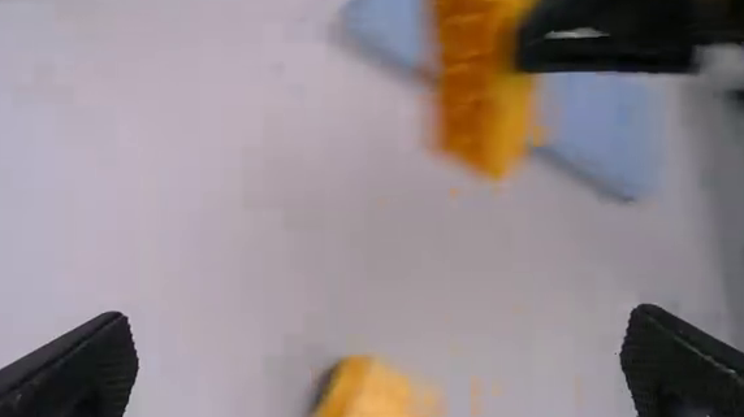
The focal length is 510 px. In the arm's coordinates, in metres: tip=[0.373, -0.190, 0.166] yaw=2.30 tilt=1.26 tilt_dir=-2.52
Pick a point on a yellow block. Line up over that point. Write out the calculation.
Yellow block: pixel (487, 124)
Going straight down, the gripper lands: below the image
Offset right in the image ~ 0.035 m
Offset up in the image ~ 0.071 m
Image right, in the arm's axes = (cos(yaw), sin(yaw)) = (cos(2.30), sin(2.30)) = (-0.666, 0.746)
Image up, in the arm's axes = (-sin(yaw), cos(yaw)) = (-0.746, -0.666)
Move = offset right * image right + offset up * image up = 0.035 * (-0.666, 0.746) + 0.071 * (-0.746, -0.666) = (-0.076, -0.021) m
Goal = tip + move = (0.373, -0.190) + (-0.076, -0.021) = (0.297, -0.211) m
Distance to move = sqrt((-0.076)**2 + (-0.021)**2) = 0.079 m
Lined up already (within 0.02 m)? 0.079 >= 0.02, so no
